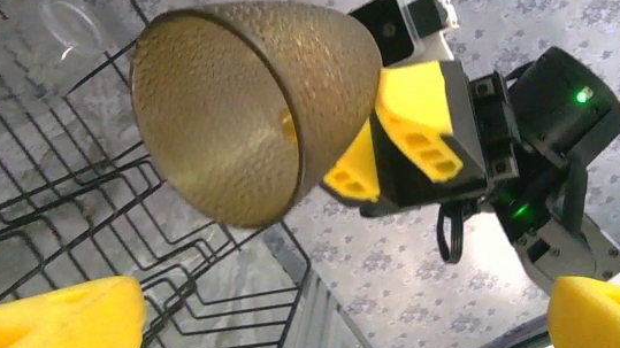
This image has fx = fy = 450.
1. Along the gripper's forward direction, how far do the fingertips have left to the rack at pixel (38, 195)?
A) 13.5 cm
B) 41.1 cm
C) 71.7 cm
D) 23.6 cm
D)
2. is the rack more right than the gripper fingers
A) No
B) Yes
A)
